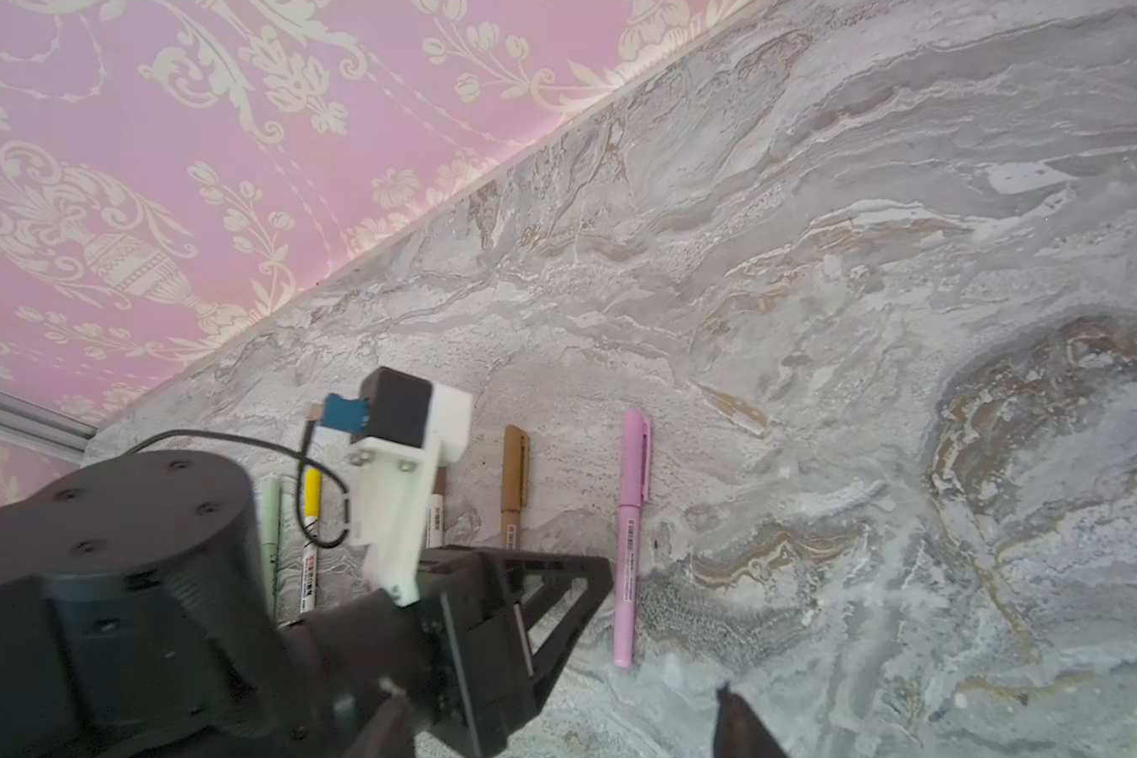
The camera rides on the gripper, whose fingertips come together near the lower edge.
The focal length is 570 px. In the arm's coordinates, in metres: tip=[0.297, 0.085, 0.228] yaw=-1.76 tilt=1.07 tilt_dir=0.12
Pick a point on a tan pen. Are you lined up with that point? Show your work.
Tan pen: pixel (516, 445)
Going straight down, the gripper lands at: (785, 744)
Offset right in the image ≈ -0.139 m
Offset up in the image ≈ 0.169 m
Image right, in the arm's axes = (cos(yaw), sin(yaw)) = (cos(-1.76), sin(-1.76)) = (-0.188, -0.982)
Image up, in the arm's axes = (-sin(yaw), cos(yaw)) = (0.982, -0.188)
Move = offset right * image right + offset up * image up = -0.139 * (-0.188, -0.982) + 0.169 * (0.982, -0.188) = (0.192, 0.105) m
Goal = tip + move = (0.297, 0.085) + (0.192, 0.105) = (0.489, 0.190) m
Distance to move = sqrt(0.192^2 + 0.105^2) = 0.219 m
Lined up (within 0.02 m)? 0.219 >= 0.02, so no
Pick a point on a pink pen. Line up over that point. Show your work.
Pink pen: pixel (635, 423)
Going straight down, the gripper lands at: (785, 744)
Offset right in the image ≈ -0.053 m
Offset up in the image ≈ 0.162 m
Image right, in the arm's axes = (cos(yaw), sin(yaw)) = (cos(-1.76), sin(-1.76)) = (-0.188, -0.982)
Image up, in the arm's axes = (-sin(yaw), cos(yaw)) = (0.982, -0.188)
Move = offset right * image right + offset up * image up = -0.053 * (-0.188, -0.982) + 0.162 * (0.982, -0.188) = (0.169, 0.022) m
Goal = tip + move = (0.297, 0.085) + (0.169, 0.022) = (0.466, 0.107) m
Distance to move = sqrt(0.169^2 + 0.022^2) = 0.170 m
Already lined up (within 0.02 m)? 0.170 >= 0.02, so no
